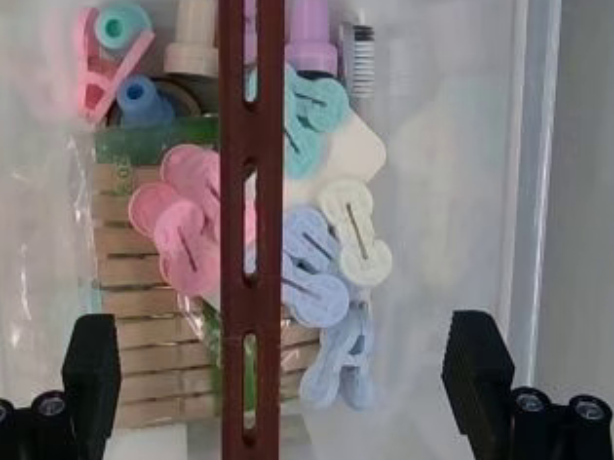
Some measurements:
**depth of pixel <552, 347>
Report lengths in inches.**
That's 43.2 inches.

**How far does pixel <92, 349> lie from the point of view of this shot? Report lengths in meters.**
0.166 meters from the camera.

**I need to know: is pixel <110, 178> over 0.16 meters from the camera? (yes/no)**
yes

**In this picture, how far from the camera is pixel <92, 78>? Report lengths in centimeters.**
It's roughly 35.1 centimeters from the lens.

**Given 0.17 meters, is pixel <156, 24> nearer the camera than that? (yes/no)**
no

